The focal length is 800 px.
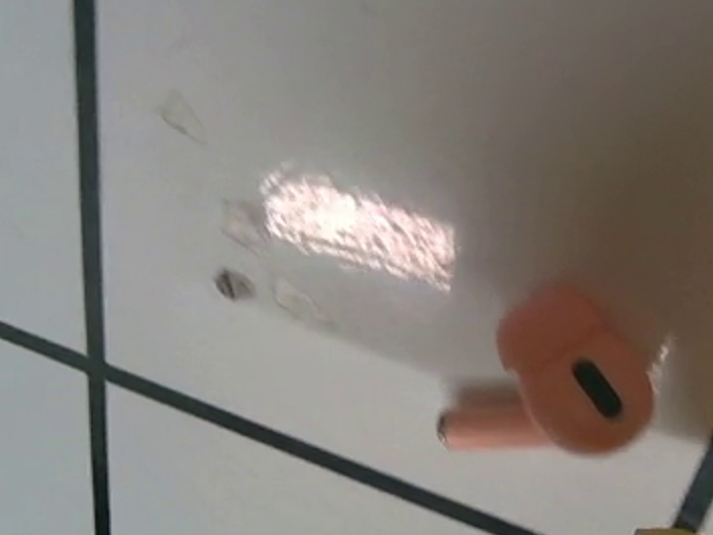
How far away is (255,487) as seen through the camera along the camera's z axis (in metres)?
0.141

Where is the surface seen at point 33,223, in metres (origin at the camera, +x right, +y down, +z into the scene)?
(-0.052, -0.007, 0.137)

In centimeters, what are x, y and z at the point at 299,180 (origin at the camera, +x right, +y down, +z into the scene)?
(-0.7, -1.2, 11.2)

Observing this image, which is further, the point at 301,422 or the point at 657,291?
the point at 301,422

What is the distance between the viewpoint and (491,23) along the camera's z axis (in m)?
0.092

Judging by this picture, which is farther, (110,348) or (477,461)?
(110,348)

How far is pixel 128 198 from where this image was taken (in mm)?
126

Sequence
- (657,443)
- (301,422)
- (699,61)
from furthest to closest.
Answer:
(301,422)
(657,443)
(699,61)

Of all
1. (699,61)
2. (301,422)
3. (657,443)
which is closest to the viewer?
(699,61)

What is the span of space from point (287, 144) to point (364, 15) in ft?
0.069

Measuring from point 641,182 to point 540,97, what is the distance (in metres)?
0.016

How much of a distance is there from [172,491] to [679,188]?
106 millimetres

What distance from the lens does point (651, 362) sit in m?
0.100

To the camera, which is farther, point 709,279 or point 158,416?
point 158,416

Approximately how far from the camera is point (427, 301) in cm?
11.1

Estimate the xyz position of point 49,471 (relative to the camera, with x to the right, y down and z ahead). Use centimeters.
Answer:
(-5.9, 4.0, 16.4)

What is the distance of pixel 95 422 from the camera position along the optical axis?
0.152 m

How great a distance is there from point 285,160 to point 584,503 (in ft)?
0.214

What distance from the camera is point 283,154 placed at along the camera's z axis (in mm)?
111

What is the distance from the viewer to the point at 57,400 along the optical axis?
15.3cm

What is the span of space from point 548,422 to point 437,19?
53 millimetres

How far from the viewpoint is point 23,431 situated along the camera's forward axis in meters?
0.161
